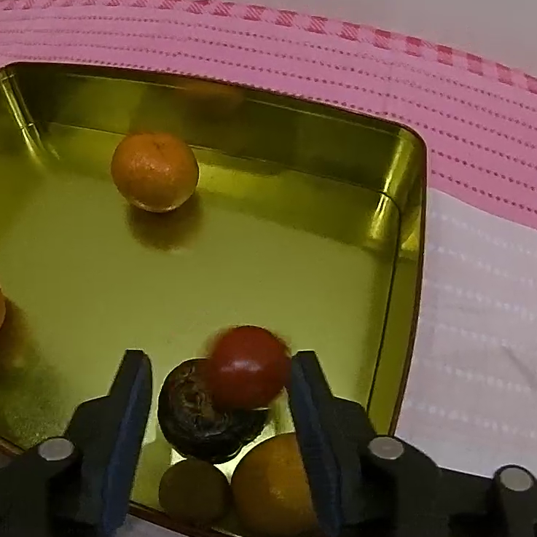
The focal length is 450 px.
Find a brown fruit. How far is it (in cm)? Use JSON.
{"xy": [194, 490], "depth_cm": 13.3}
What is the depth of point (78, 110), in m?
0.25
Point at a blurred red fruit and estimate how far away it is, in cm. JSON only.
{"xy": [248, 366], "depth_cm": 11.3}
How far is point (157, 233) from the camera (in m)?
0.22
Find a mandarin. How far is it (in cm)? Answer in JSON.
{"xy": [154, 171], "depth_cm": 19.8}
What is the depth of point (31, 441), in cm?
16.2
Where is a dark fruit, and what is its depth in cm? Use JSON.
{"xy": [193, 410], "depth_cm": 14.4}
